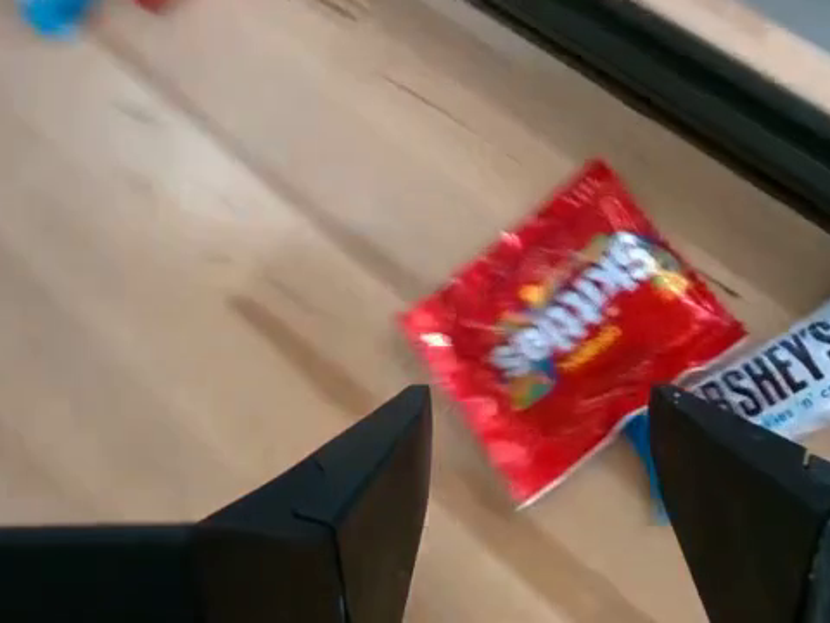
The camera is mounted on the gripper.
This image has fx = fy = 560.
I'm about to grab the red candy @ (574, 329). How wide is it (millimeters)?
81 millimeters or so.
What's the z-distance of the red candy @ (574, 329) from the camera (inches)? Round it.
The camera is 7 inches from the red candy @ (574, 329).
